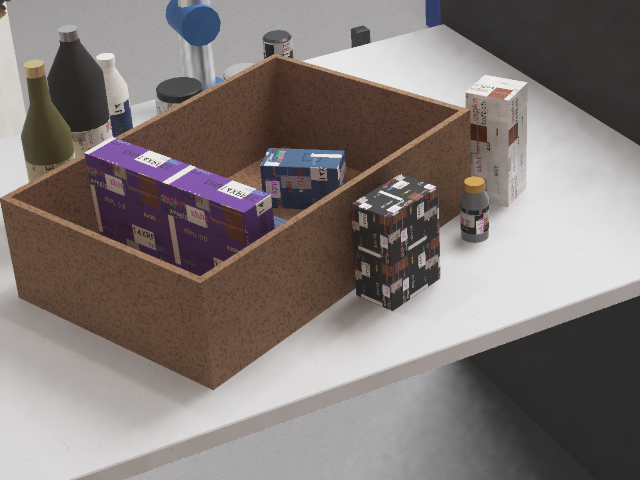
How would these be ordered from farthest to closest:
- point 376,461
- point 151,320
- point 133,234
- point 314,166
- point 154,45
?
1. point 154,45
2. point 376,461
3. point 314,166
4. point 133,234
5. point 151,320

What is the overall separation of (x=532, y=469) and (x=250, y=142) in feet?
3.186

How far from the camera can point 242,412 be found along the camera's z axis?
6.361 feet

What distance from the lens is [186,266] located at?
6.988 feet

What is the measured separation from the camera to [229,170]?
8.169ft

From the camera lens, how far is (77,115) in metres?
2.316

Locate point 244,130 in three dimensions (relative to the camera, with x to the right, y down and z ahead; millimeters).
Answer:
(-127, -184, 2490)

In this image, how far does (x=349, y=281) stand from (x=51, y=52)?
10.110 feet

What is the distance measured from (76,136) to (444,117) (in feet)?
1.895

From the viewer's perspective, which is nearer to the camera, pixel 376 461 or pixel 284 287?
pixel 284 287

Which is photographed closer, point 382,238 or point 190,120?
point 382,238

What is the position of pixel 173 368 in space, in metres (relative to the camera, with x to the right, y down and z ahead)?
(-0.200, 0.175, 2.025)

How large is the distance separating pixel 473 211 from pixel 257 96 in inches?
18.21

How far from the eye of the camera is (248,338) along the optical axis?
201.1 cm

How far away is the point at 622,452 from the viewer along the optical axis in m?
2.847

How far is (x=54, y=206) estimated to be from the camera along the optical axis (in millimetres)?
2200

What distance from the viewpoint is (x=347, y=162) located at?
2.495m
